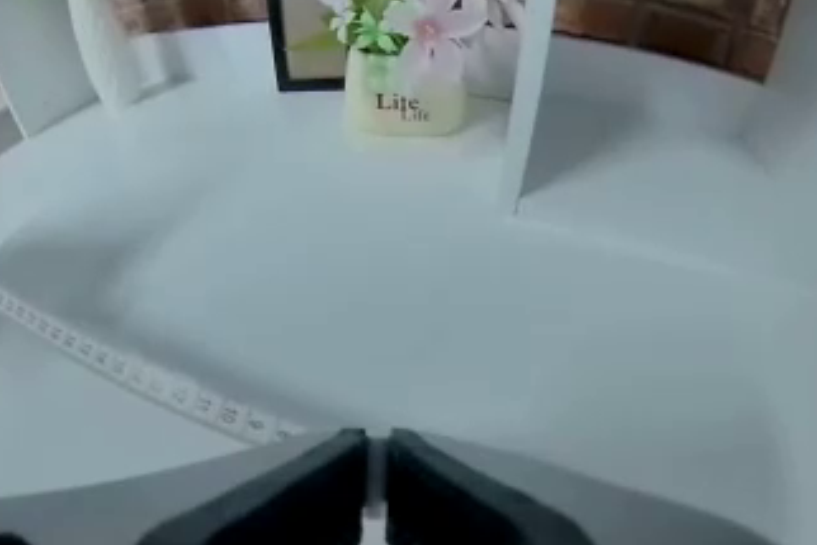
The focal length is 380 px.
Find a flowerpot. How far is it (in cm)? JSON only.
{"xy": [381, 105], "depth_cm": 33.9}
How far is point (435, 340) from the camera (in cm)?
19.1
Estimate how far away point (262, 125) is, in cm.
39.5
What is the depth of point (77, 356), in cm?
18.5
